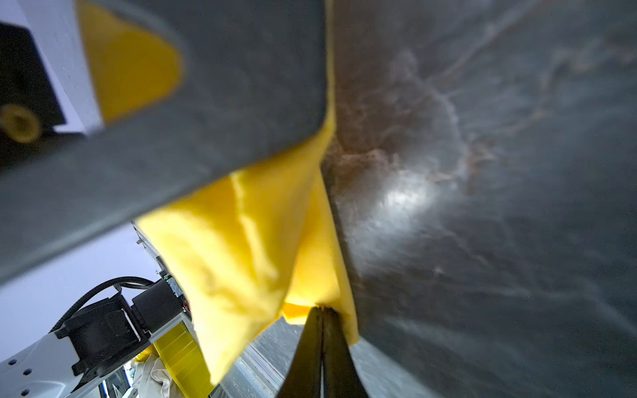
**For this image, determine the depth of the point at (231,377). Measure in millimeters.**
About 448 mm

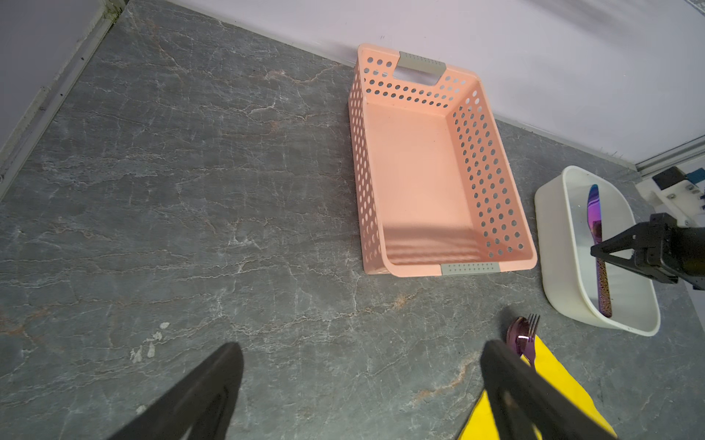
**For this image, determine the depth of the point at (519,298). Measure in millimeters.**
About 382 mm

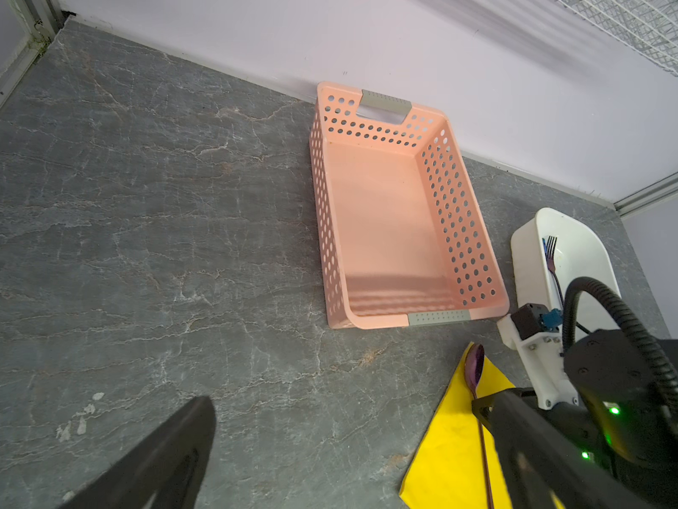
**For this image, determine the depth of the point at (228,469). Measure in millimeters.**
About 259 mm

